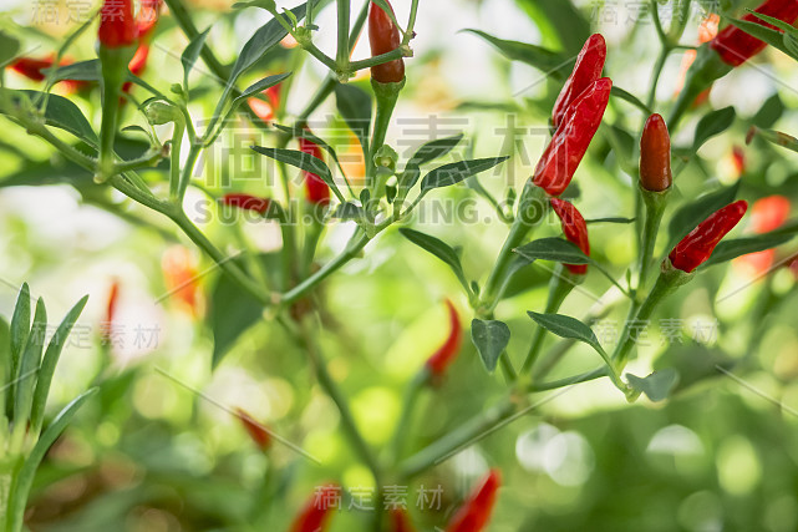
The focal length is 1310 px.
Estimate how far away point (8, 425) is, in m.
0.352
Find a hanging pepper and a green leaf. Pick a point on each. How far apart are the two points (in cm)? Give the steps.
Hanging pepper: at (572, 138), depth ~ 32.8 cm
Green leaf: at (21, 104), depth ~ 31.1 cm
Difference in the image plane ~ 13.3 cm
Depth difference = 32.8 - 31.1 = 1.7 cm
Distance = sqrt(difference in the image plane**2 + depth difference**2) = sqrt(13.3**2 + 1.7**2) = 13.4 cm
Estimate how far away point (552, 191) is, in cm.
34.3
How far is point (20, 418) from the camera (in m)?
0.346
